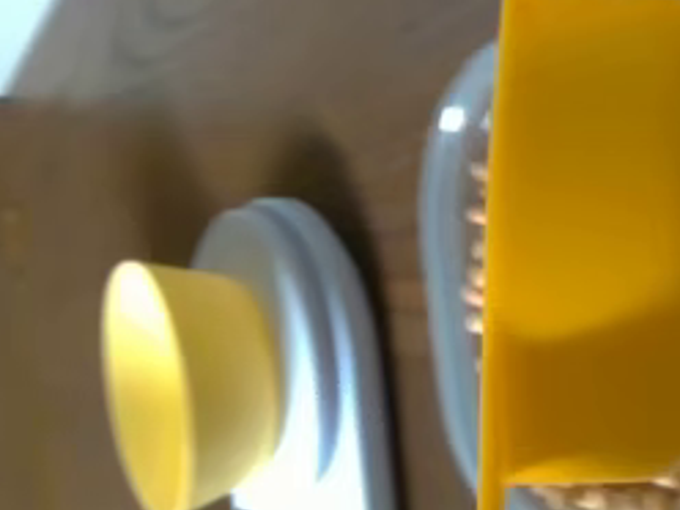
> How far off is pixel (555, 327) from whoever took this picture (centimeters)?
8.9 cm
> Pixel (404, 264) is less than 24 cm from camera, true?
No
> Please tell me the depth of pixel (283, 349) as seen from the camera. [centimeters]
38.7 cm
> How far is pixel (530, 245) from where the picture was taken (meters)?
0.090 m
